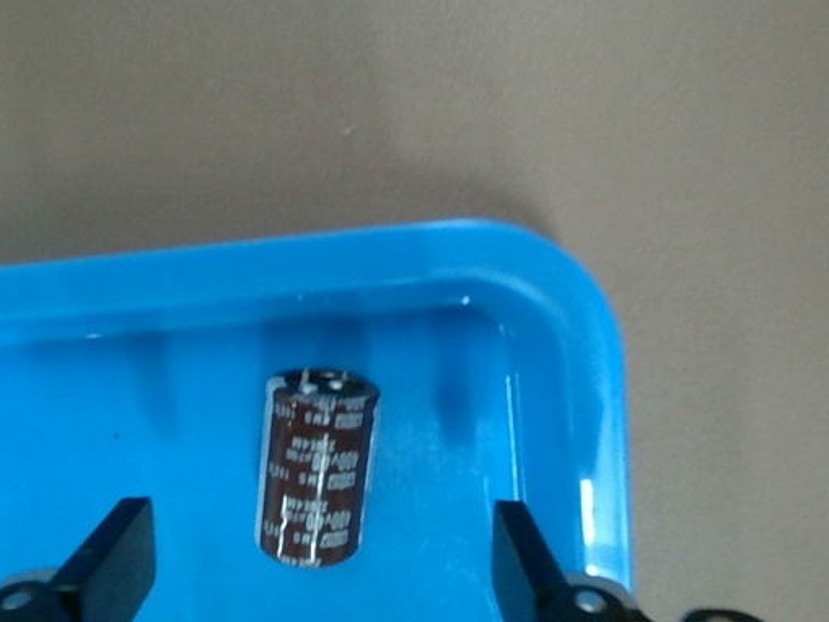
The gripper-frame move from the fingertips to the dark brown cylindrical electrolytic capacitor at pixel (320, 466) is zero centimetres to the left, two centimetres up and zero centimetres back.
Taken left-right from the claw, the bright blue plastic tray at pixel (575, 329) is located six centimetres to the right.
In the wrist view, the vertical jog that puts the tool tip in line with the bright blue plastic tray at pixel (575, 329) is six centimetres up.
